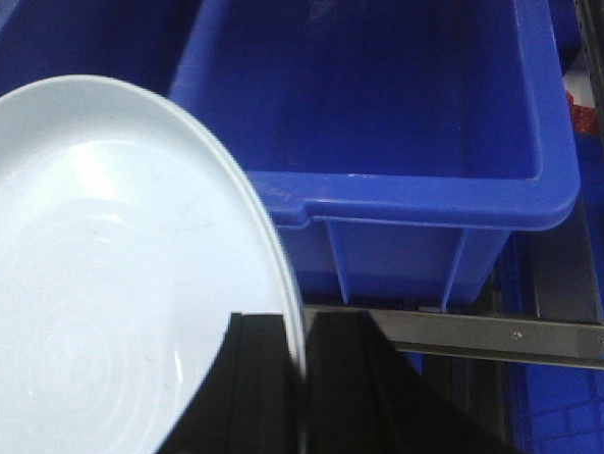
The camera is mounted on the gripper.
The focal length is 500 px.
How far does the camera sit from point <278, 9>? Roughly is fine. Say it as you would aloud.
Fifty-seven centimetres
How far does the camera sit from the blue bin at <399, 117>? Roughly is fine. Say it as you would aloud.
Forty-seven centimetres
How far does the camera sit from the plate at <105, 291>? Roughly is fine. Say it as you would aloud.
Fifteen centimetres
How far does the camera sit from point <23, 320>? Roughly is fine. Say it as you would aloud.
Sixteen centimetres
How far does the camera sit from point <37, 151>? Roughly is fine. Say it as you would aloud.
Sixteen centimetres
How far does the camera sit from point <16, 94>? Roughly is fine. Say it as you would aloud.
Fifteen centimetres
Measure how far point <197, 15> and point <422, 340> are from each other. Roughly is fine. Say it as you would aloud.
Forty-four centimetres
